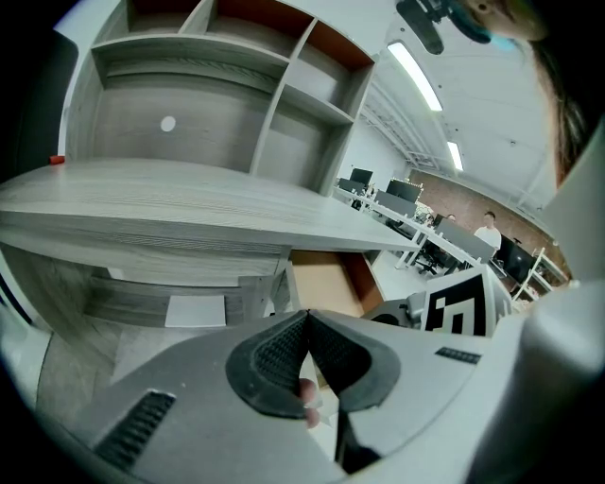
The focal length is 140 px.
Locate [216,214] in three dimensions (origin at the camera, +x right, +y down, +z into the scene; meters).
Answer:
(-0.066, -0.020, 0.098)

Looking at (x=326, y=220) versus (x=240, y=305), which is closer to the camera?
(x=326, y=220)

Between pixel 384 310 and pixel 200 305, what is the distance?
0.540 m

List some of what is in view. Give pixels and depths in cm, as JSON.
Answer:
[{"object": "desk", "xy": [189, 189], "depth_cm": 12.7}, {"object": "drawer", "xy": [326, 279], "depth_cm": 28.6}]

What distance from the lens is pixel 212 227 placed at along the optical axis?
83 mm

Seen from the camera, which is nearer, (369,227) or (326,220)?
(326,220)

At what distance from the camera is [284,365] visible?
0.073m

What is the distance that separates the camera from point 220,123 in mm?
332

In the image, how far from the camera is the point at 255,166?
347mm

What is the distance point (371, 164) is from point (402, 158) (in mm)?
1474

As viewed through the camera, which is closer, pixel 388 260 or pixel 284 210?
pixel 284 210

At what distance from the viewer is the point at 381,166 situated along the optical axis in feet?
12.155

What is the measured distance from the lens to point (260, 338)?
66mm

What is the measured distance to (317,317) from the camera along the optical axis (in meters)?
0.094

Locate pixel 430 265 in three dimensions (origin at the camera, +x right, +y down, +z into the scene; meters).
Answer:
(2.611, 0.500, 2.361)

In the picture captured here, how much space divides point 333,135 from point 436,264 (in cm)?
311.6

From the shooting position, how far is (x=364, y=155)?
3354 millimetres

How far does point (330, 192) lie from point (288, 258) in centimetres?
37.1
